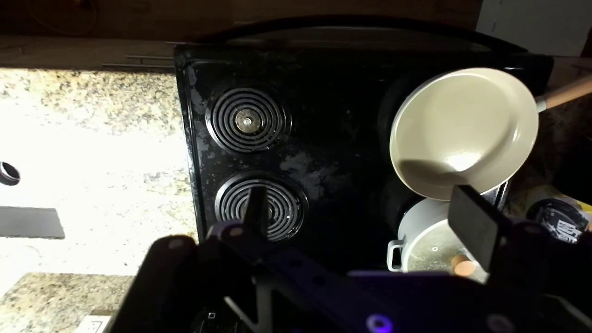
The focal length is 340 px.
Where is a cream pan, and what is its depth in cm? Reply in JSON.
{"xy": [465, 134], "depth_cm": 74.4}
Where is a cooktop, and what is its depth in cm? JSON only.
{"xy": [342, 134], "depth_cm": 76.6}
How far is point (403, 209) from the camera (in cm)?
84.1
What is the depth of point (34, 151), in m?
0.818
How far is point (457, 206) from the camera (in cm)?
15.5
